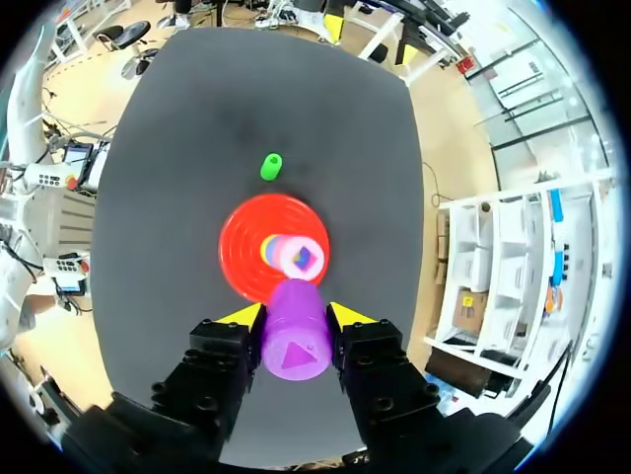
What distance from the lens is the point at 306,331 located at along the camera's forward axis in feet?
0.273

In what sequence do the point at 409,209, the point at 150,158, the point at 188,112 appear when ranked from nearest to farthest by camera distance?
1. the point at 150,158
2. the point at 188,112
3. the point at 409,209

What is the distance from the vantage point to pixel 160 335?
26.3 centimetres

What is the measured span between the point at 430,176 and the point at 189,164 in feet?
5.277

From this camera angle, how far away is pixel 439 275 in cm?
129.4

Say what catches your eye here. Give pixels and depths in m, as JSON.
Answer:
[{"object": "purple cylinder", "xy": [294, 341], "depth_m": 0.082}]

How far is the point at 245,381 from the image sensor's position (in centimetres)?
6.8

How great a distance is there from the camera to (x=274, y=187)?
0.331m

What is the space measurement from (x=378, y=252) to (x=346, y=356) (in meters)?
0.333

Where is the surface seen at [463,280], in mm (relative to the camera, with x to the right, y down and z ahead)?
(1128, 353, 1116)

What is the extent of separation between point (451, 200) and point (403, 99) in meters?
1.374

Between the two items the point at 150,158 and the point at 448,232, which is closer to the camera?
the point at 150,158

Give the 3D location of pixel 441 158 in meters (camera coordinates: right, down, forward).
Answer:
(1.171, -0.614, 1.415)

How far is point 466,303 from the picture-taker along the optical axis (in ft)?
3.695

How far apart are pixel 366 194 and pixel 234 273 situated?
0.887ft

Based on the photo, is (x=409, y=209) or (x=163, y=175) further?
(x=409, y=209)

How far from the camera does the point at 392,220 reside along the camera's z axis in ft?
1.288

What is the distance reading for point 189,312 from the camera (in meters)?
0.283
